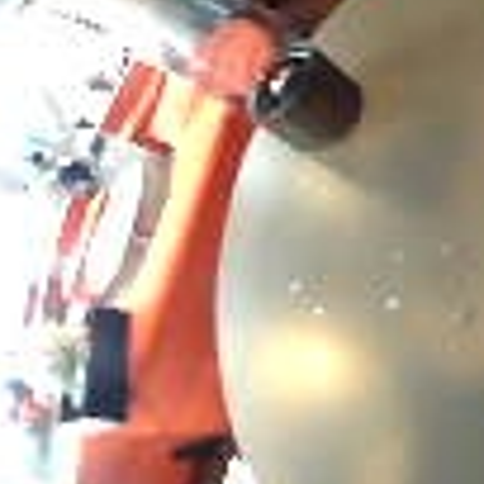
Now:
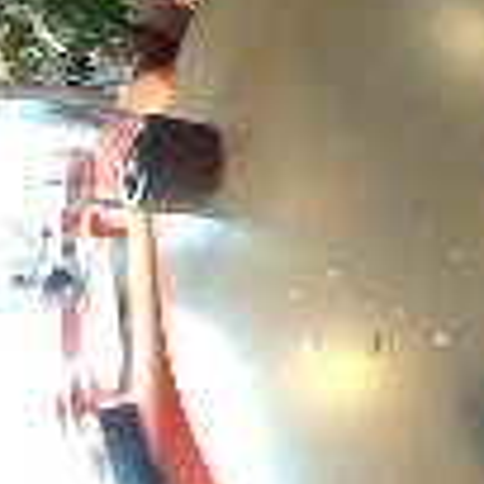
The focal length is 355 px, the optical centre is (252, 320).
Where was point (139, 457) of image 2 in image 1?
[118, 364]
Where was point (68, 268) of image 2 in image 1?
[90, 165]
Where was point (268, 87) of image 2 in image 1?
[429, 77]
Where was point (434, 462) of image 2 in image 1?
[479, 427]
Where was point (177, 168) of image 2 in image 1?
[318, 105]
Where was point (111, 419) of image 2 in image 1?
[99, 320]
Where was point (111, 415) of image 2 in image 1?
[101, 316]
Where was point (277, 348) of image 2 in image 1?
[356, 296]
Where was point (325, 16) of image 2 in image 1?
out of view
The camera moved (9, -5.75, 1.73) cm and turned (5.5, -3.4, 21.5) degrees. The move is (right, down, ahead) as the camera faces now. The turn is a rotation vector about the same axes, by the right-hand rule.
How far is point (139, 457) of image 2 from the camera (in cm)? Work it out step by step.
In image 1: (118, 364)
Lens distortion: too large to triangulate
Depth ≈ 105.3 cm
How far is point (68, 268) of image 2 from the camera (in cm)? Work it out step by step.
In image 1: (90, 165)
Lens distortion: too large to triangulate
Depth ≈ 453.8 cm
